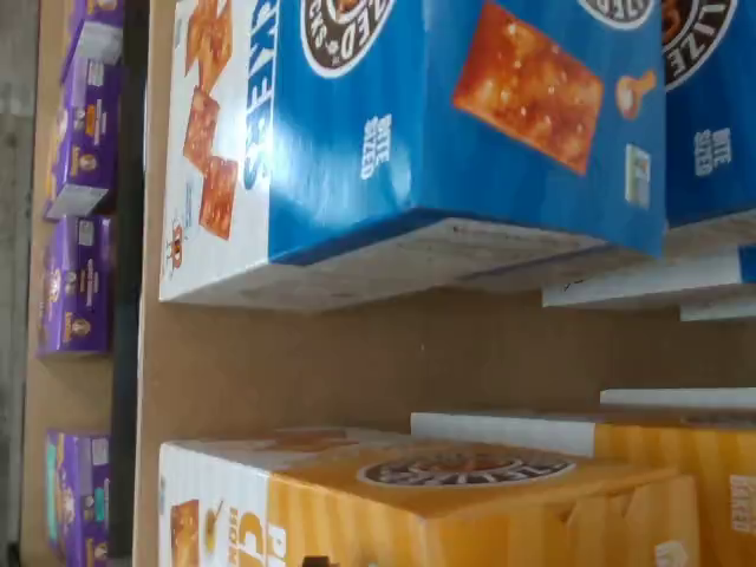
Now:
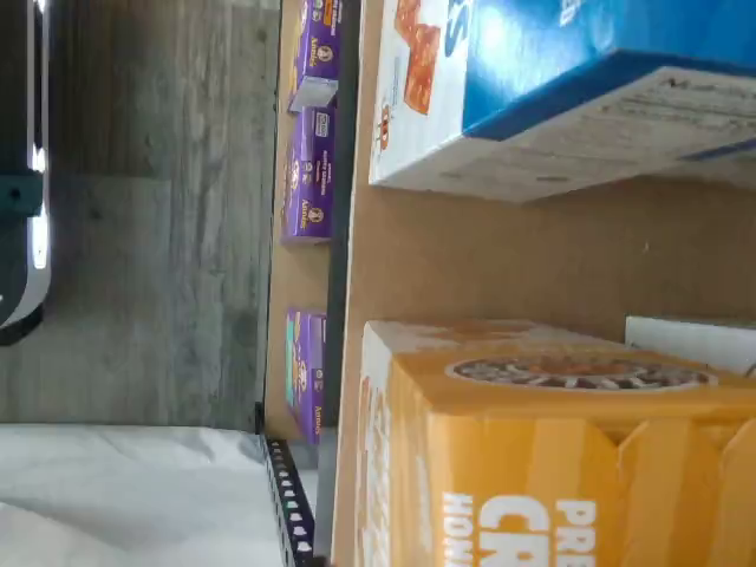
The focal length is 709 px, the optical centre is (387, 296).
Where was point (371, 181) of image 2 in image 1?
[162, 298]
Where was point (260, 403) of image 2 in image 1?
[14, 542]
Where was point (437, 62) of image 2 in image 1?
[236, 193]
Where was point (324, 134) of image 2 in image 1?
[89, 242]
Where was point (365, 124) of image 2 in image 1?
[153, 241]
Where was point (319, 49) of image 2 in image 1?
[81, 157]
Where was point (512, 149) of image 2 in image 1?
[314, 273]
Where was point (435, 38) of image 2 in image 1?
[232, 171]
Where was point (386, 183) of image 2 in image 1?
[179, 300]
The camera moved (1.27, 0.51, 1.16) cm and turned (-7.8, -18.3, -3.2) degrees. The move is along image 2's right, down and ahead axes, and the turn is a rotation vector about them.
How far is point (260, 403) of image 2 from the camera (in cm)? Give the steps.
In image 1: (14, 542)
Lens distortion: small
Without the rotation = (14, 542) rotated by (7.8, 18.3, 3.2) degrees = (268, 406)
Shift in x = 268 - 260 = 8 px, too small to triangulate
Estimated depth ≈ 104.5 cm
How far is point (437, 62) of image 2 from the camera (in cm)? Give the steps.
In image 1: (236, 193)
Lens distortion: small
Without the rotation = (236, 193) rotated by (7.8, 18.3, 3.2) degrees = (473, 91)
Shift in x = 473 - 437 = 36 px
Pixels from centre = 473 - 387 = 86 px
Depth = (focal length × move right - pixels from centre × move ahead) / shift = (709 × 1.27 - 86 × 1.16) / 36 = (900.43 - 99.76) / 36 = 800.67 / 36 = 22.2 cm
